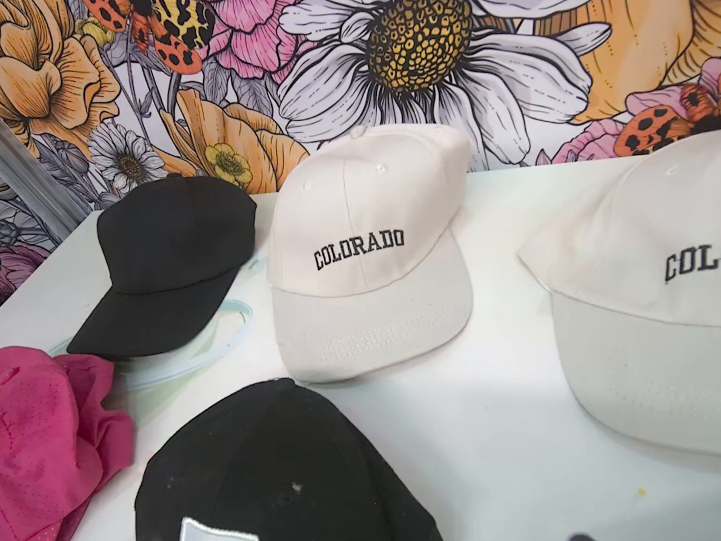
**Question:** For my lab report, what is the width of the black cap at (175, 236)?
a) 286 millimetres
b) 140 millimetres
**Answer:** b

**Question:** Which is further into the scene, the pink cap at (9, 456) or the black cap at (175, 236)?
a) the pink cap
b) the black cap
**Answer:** b

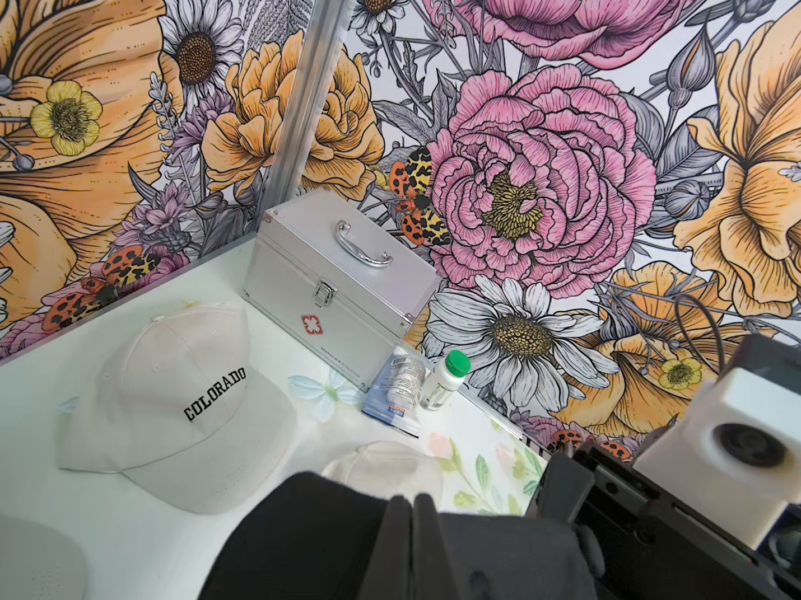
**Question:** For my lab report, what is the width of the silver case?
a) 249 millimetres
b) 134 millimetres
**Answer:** a

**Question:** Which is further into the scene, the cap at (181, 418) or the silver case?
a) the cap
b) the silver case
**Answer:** b

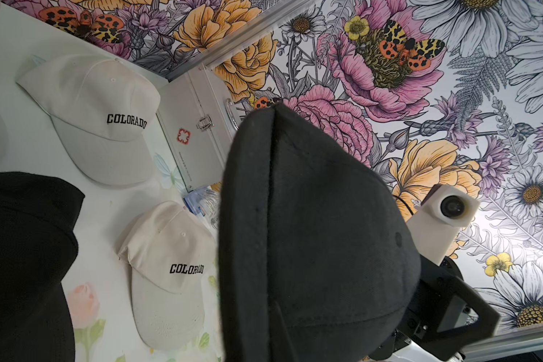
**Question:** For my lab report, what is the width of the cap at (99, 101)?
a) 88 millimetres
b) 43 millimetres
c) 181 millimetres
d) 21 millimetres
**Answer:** c

